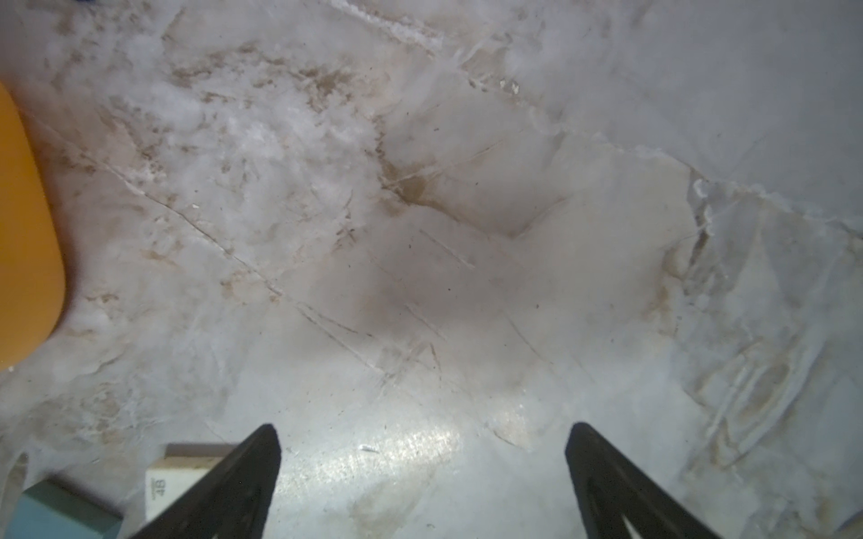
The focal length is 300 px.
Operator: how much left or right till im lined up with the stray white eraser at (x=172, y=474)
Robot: 116 mm left
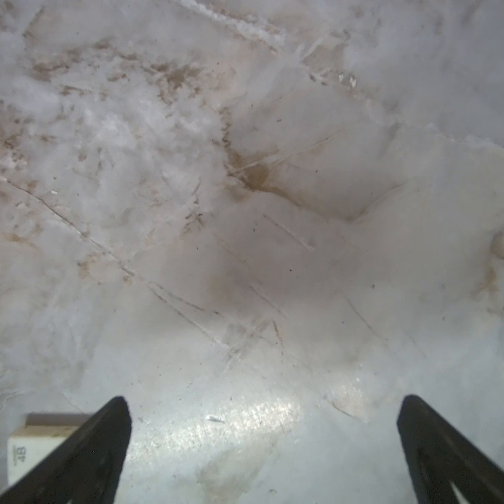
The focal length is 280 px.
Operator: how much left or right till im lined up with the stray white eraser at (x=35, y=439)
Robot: 114 mm left
